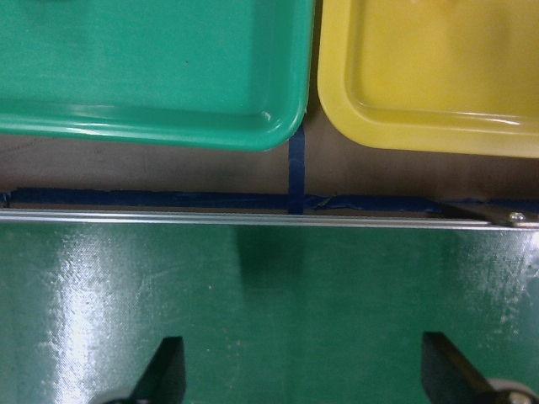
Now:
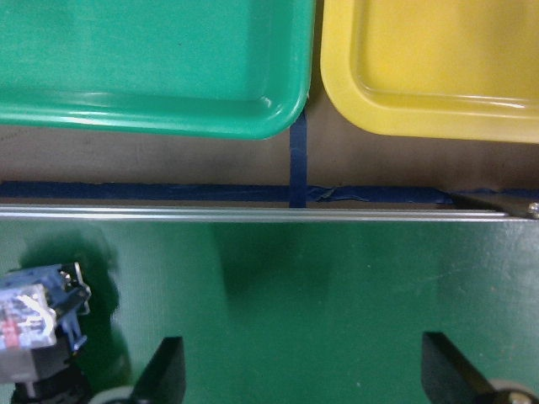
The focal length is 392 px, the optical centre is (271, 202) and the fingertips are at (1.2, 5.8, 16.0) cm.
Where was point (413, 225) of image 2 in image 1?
[408, 231]
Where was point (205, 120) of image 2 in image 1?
[209, 133]
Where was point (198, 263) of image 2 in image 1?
[207, 263]
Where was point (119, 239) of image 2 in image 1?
[131, 242]
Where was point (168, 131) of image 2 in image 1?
[175, 142]
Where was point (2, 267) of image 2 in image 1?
[20, 267]
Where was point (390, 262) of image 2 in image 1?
[386, 265]
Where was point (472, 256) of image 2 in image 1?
[462, 261]
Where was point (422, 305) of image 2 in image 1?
[418, 306]
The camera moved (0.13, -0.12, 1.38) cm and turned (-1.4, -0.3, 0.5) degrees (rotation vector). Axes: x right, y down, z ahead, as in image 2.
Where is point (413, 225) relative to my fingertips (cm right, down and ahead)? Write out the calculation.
Same point in image 1: (408, 231)
Lens distortion: small
Without the rotation = (408, 231) rotated by (1.4, 0.3, -0.5) degrees = (410, 220)
Parallax in y = 220 − 225 = -5 px, too small to triangulate
Estimated depth ≈ 16.7 cm
Right of the camera = (x − centre x) × depth / focal length = (413 − 271) × 16.7 / 392 = 6.0 cm
Down from the camera = (y − centre y) × depth / focal length = (225 − 202) × 16.7 / 392 = 1.0 cm
Offset = (right, down, depth) − fingertips = (6.0, 1.0, 16.7) − (1.2, 5.8, 16.0) = (4.8, -4.8, 0.7) cm
Between the fingers? no
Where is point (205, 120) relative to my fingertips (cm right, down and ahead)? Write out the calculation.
Same point in image 1: (209, 133)
Lens distortion: small
Without the rotation = (209, 133) rotated by (1.4, 0.3, -0.5) degrees = (210, 124)
Parallax in x = 210 − 205 = 5 px, too small to triangulate
Estimated depth ≈ 20.1 cm
Right of the camera = (x − centre x) × depth / focal length = (205 − 271) × 20.1 / 392 = -3.4 cm
Down from the camera = (y − centre y) × depth / focal length = (120 − 202) × 20.1 / 392 = -4.2 cm
Offset = (right, down, depth) − fingertips = (-3.4, -4.2, 20.1) − (1.2, 5.8, 16.0) = (-4.6, -10.0, 4.1) cm
Between the fingers? no
